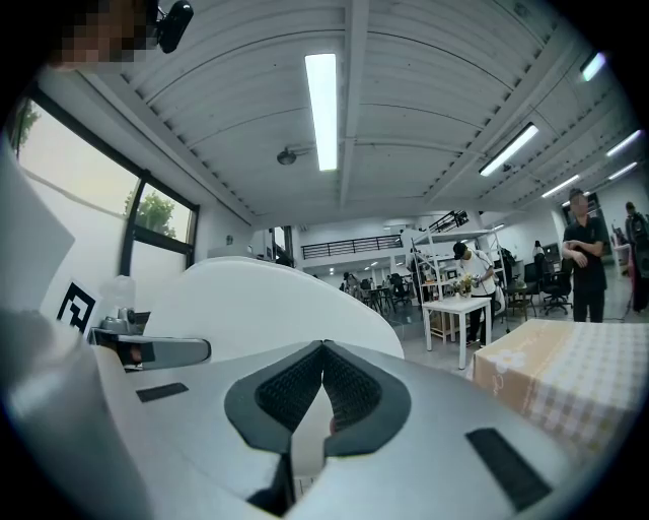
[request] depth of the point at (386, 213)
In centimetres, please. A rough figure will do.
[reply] about 296 cm
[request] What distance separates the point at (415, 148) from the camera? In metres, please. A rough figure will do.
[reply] about 1.62 m
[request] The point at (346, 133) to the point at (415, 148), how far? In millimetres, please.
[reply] about 1137 mm
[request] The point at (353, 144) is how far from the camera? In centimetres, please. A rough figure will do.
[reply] about 141 cm
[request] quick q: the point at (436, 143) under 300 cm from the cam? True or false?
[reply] true
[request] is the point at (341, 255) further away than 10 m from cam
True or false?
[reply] false
